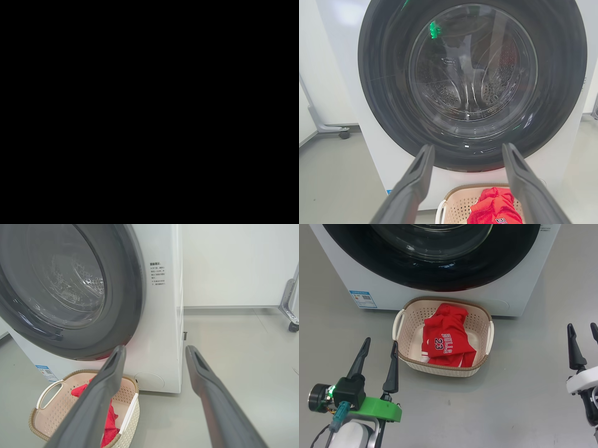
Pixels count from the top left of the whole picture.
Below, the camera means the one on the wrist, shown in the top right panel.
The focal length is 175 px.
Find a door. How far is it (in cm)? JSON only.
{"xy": [386, 81], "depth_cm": 36.6}
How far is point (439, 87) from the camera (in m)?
0.43
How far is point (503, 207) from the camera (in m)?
0.40
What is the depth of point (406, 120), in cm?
41.3
